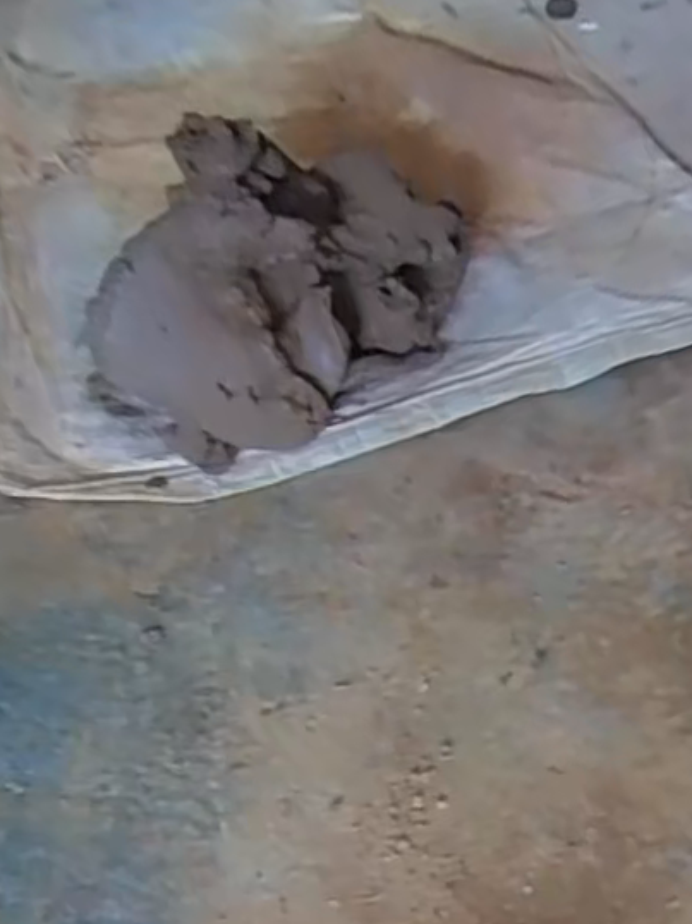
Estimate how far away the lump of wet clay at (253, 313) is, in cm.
59.7
